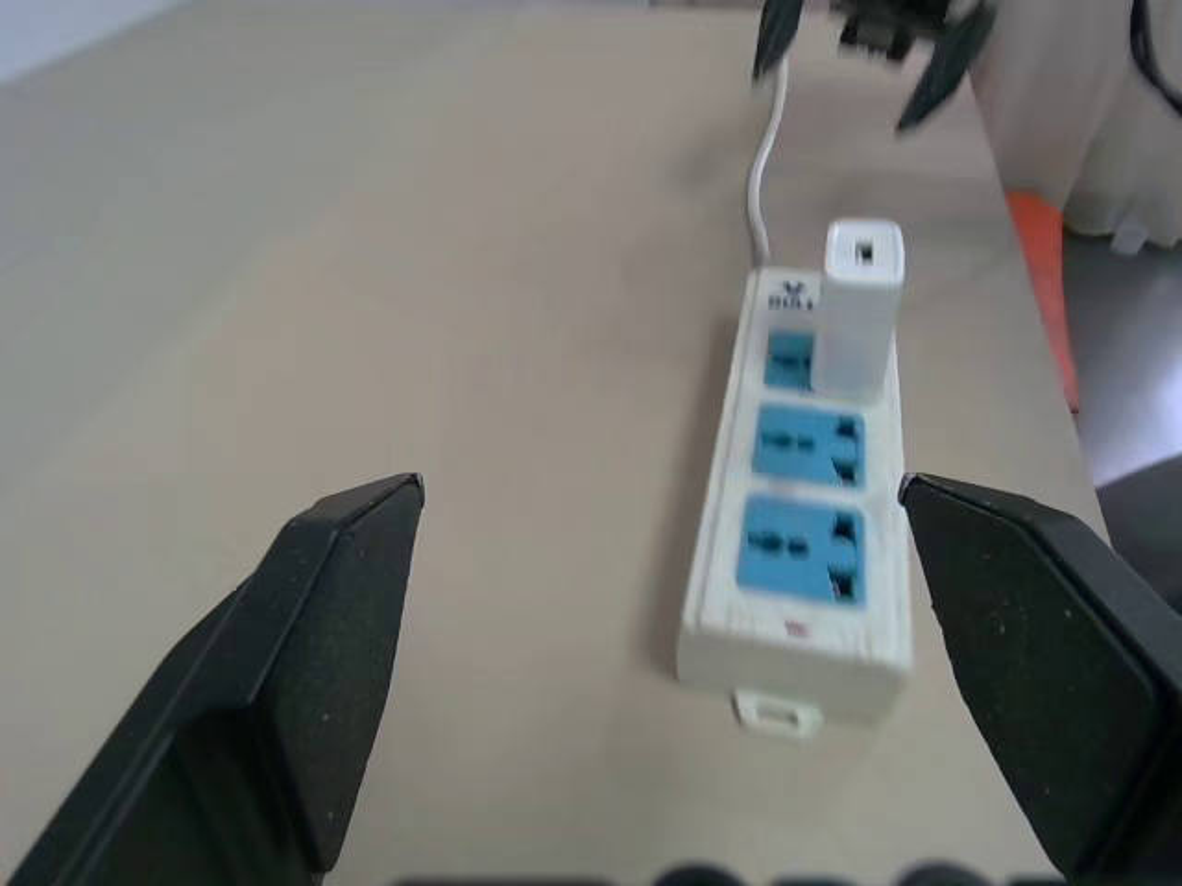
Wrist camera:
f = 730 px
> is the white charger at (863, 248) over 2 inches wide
no
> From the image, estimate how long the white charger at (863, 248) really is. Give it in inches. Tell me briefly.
Approximately 2.2 inches.
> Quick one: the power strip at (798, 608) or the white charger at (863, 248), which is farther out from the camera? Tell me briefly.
The white charger lies farther out.
